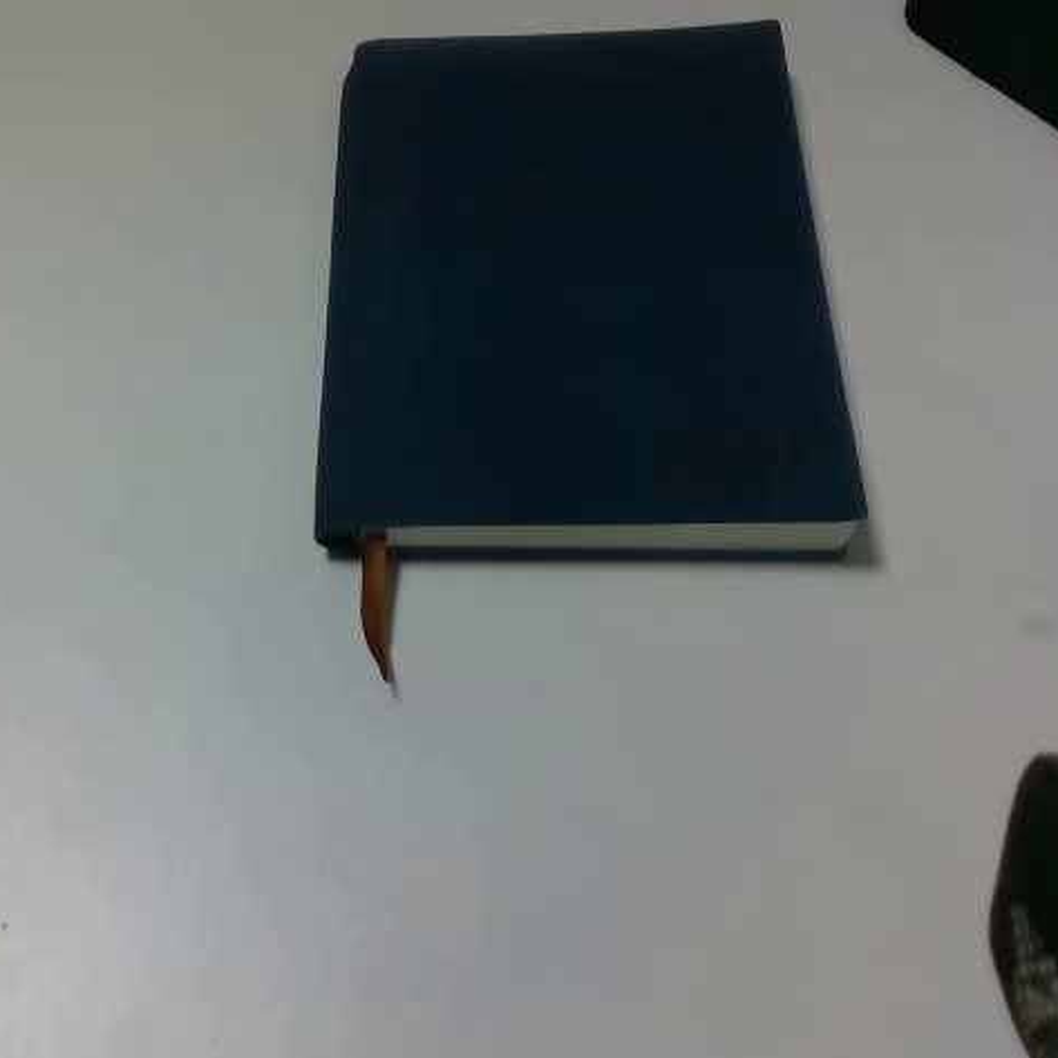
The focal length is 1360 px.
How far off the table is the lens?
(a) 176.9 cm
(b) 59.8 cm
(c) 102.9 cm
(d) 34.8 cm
d
